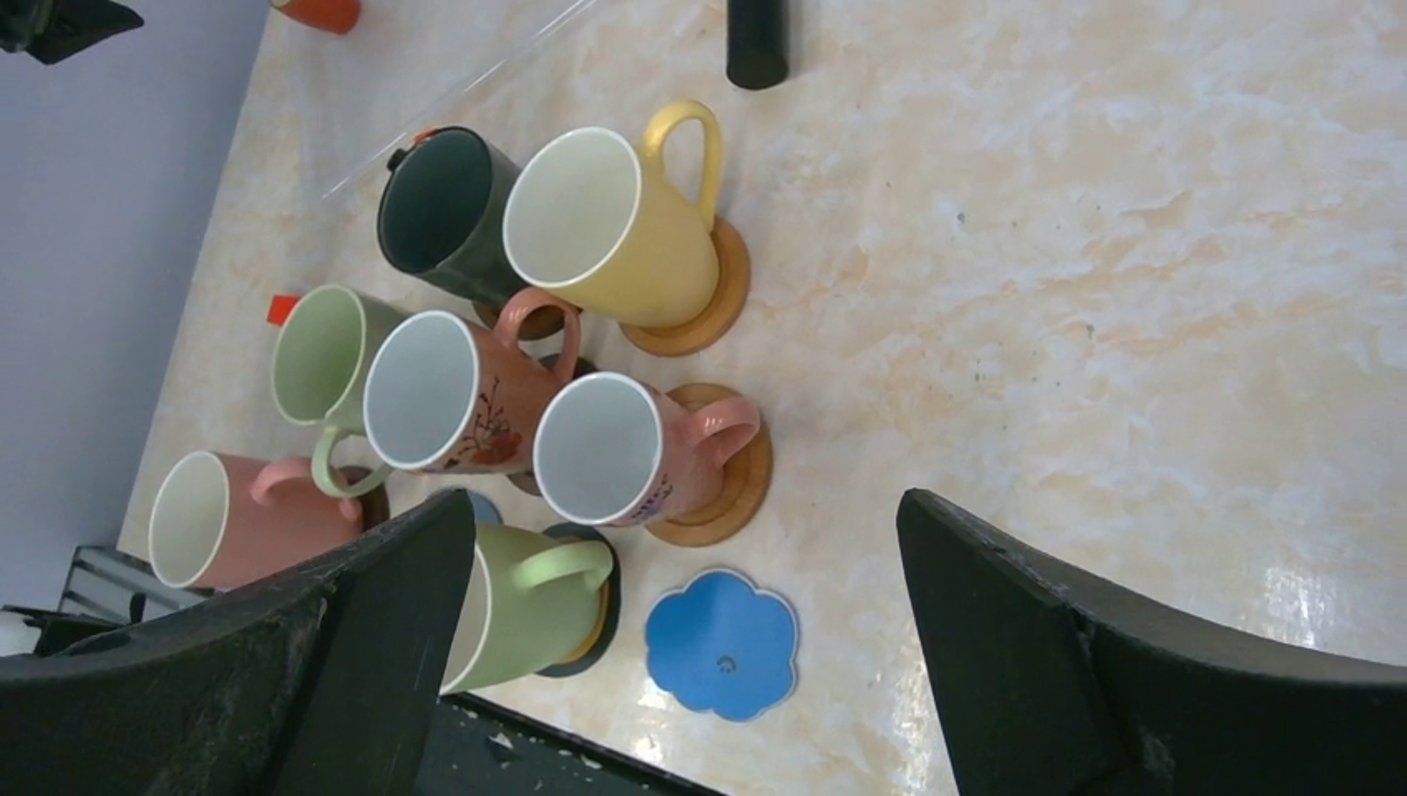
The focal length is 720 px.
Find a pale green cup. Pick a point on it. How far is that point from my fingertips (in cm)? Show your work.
Where the fingertips would meet: pixel (685, 502), depth ~ 14.9 cm
Pale green cup: pixel (339, 324), depth ~ 46.2 cm
Forward = object depth - fingertip depth = 46.2 - 14.9 = 31.3 cm
Right of the fingertips ~ -23.2 cm
Down from the fingertips ~ -7.2 cm
Straight-line distance = sqrt(forward**2 + right**2 + down**2) = sqrt(31.3**2 + (-23.2)**2 + (-7.2)**2) = 39.6 cm
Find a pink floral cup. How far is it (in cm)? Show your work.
Pixel: (632, 455)
Opposite edges: (630, 524), (655, 390)
Span in pixels = sqrt((655 - 630)**2 + (524 - 390)**2) = 136 px
Physical span ~ 5.9 cm
Distance = focal length * physical span / span in pixels = 720 * 5.9 / 136 = 31.2 cm
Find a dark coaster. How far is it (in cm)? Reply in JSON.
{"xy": [613, 601], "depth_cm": 40.7}
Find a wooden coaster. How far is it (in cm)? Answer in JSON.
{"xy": [686, 339], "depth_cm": 41.2}
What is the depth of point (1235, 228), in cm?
30.3
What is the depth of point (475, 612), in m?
0.317
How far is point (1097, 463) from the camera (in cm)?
31.0
